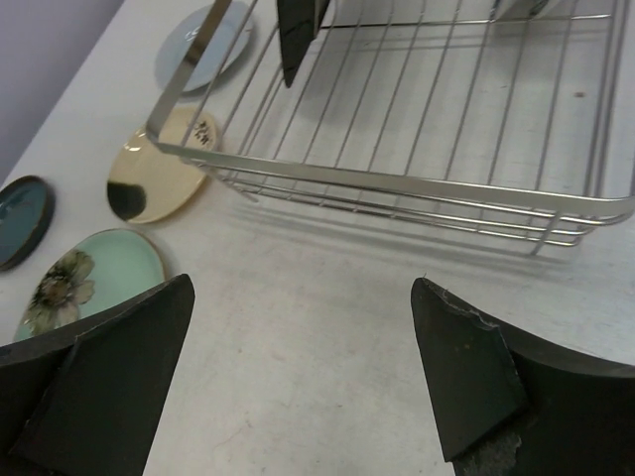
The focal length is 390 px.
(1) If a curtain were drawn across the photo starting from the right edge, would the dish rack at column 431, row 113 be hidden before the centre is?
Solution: yes
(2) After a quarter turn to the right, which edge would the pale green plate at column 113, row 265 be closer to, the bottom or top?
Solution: top
